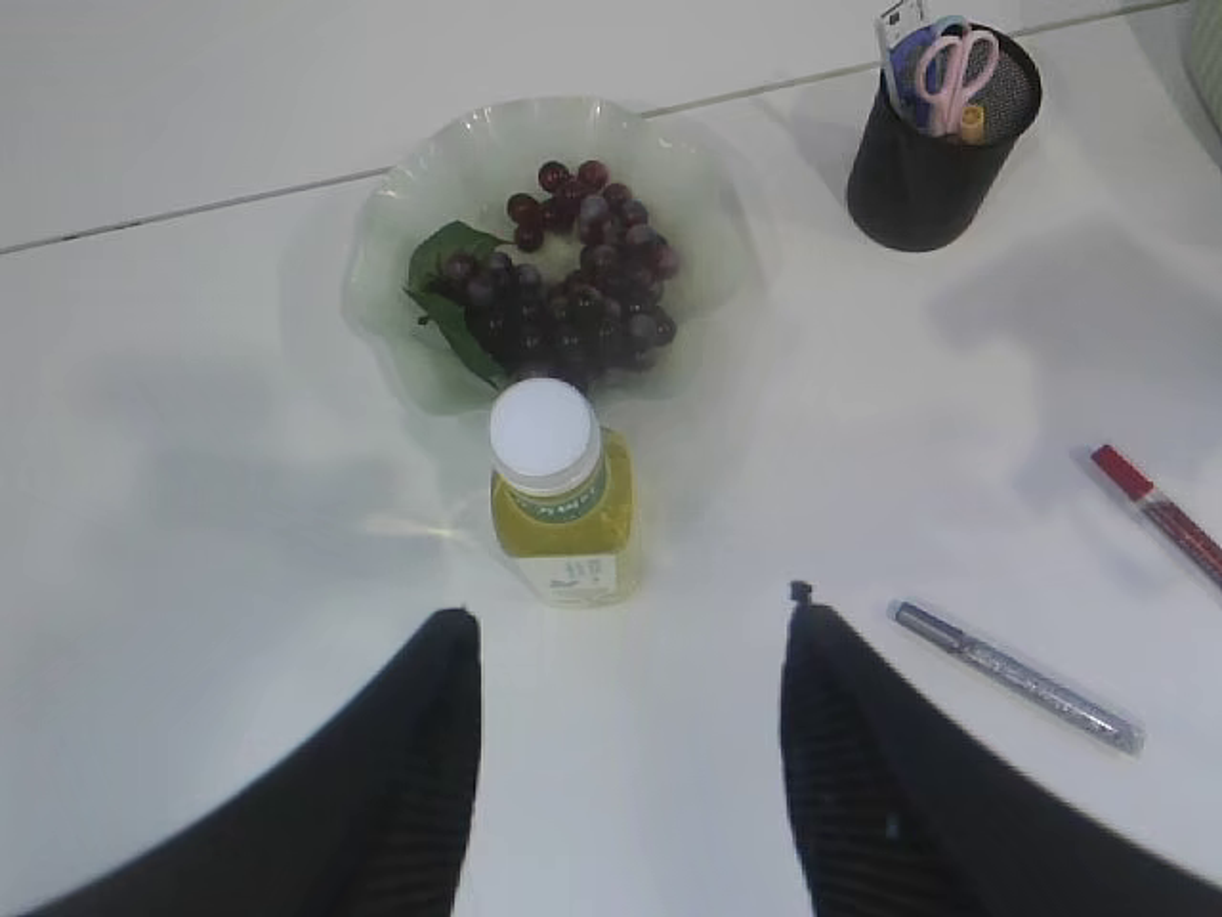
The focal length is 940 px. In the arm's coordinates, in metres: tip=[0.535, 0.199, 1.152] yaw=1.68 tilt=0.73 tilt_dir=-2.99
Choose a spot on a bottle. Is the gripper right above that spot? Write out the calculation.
Bottle: pixel (556, 501)
Going straight down, the gripper lands at: (645, 762)
Error right in the image ~ -0.032 m
Error up in the image ~ 0.087 m
Image right, in the arm's axes = (cos(yaw), sin(yaw)) = (cos(1.68), sin(1.68)) = (-0.109, 0.994)
Image up, in the arm's axes = (-sin(yaw), cos(yaw)) = (-0.994, -0.109)
Move = error right * image right + error up * image up = -0.032 * (-0.109, 0.994) + 0.087 * (-0.994, -0.109) = (-0.083, -0.041) m
Target = tip + move = (0.535, 0.199) + (-0.083, -0.041) = (0.452, 0.158) m
Length of the move = sqrt((-0.083)**2 + (-0.041)**2) = 0.093 m
Lined up (within 0.02 m)? 0.093 >= 0.02, so no
